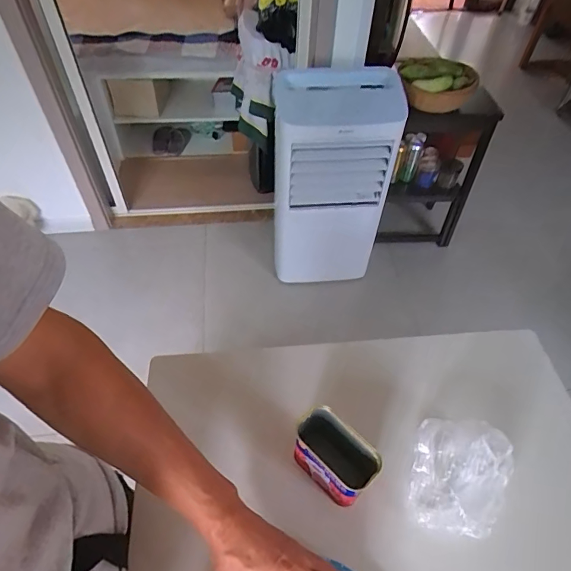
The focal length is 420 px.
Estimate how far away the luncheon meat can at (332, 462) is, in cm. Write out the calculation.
Opposite edges: (299, 424), (367, 486)
Real size: about 10.8 cm
Size in pixels = sqrt((367 - 299)^2 + (486 - 424)^2) = 92 px
Depth = focal length * real size / size in pixels = 420 * 10.8 / 92 = 49.3 cm
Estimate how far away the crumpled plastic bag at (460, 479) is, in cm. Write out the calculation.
Opposite edges: (465, 419), (465, 535)
Real size: about 13.3 cm
Size in pixels = 535 - 419 = 116 px
Depth = focal length * real size / size in pixels = 420 * 13.3 / 116 = 48.2 cm
